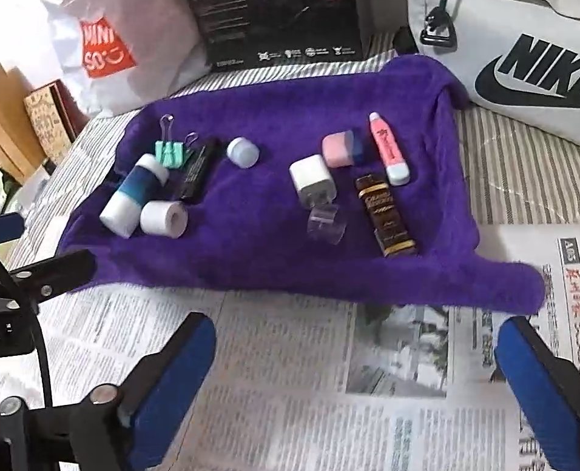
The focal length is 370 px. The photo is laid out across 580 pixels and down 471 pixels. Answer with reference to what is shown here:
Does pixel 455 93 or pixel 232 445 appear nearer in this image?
pixel 232 445

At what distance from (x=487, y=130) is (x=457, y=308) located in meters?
0.18

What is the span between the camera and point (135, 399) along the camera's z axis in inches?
3.03

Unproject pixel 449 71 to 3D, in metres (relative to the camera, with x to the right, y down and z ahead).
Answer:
(0.141, -0.151, 0.294)

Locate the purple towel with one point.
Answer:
[266,251]

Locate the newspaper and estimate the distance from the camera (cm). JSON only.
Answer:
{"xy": [337, 445], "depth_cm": 19.1}

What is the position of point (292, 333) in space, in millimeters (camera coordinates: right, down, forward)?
(0, 64, 242)

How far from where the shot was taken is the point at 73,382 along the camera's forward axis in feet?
0.85

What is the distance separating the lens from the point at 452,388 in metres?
0.19

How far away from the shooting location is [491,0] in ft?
0.74

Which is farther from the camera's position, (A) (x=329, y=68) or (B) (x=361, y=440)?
(A) (x=329, y=68)

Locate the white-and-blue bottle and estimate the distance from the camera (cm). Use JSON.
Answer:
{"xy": [134, 187], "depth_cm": 32.2}

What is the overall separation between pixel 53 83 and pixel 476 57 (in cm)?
85.7

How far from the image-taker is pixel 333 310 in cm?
24.3

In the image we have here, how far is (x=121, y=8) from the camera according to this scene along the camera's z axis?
336 millimetres

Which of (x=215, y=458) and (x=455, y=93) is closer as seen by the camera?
(x=215, y=458)

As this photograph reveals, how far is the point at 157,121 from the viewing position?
403 mm

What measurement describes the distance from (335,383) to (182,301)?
13.4 cm

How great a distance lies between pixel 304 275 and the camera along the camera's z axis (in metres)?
0.23

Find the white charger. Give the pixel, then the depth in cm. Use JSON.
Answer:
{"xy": [310, 177], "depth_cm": 27.5}

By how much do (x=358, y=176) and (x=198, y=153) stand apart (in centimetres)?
16.2
